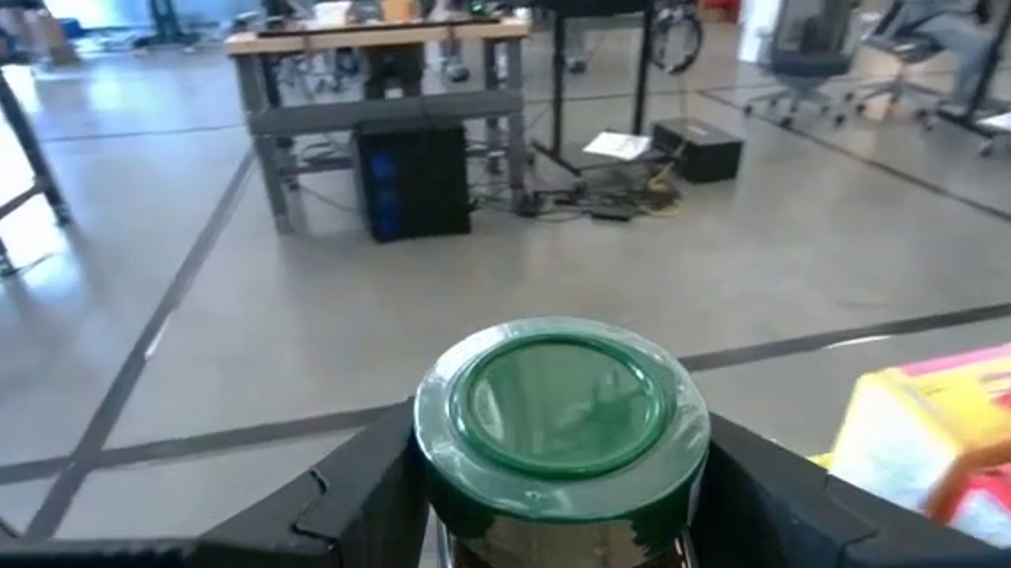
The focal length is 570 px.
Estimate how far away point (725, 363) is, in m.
1.801
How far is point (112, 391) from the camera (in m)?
1.773
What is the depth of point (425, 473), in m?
0.091
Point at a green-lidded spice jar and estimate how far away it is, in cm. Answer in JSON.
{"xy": [561, 416], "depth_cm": 8.8}
